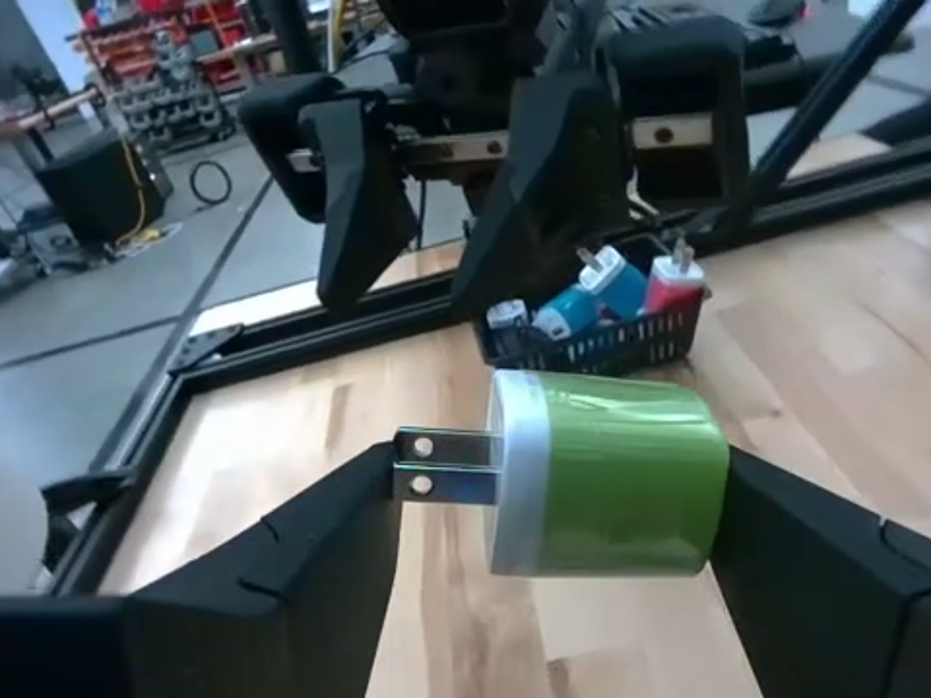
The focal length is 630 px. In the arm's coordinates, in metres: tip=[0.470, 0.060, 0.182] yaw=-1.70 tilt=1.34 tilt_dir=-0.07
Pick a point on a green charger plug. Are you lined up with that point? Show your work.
Green charger plug: at (619, 475)
Where the gripper would land if it went straight down: (556, 464)
Gap right in the picture ≈ 0.010 m
Gap up in the picture ≈ -0.018 m
Picture right, in the arm's axes = (cos(yaw), sin(yaw)) = (cos(-1.70), sin(-1.70)) = (-0.129, -0.992)
Picture up, in the arm's axes = (-sin(yaw), cos(yaw)) = (0.992, -0.129)
Move = gap right × picture right + gap up × picture up = 0.010 × (-0.129, -0.992) + (-0.018) × (0.992, -0.129) = (-0.019, -0.008) m
Goal = tip + move = (0.470, 0.060) + (-0.019, -0.008) = (0.451, 0.052) m
Length of the move = √((-0.019)² + (-0.008)²) = 0.021 m
Lined up (within 0.02 m)? 0.021 ≥ 0.02, so no
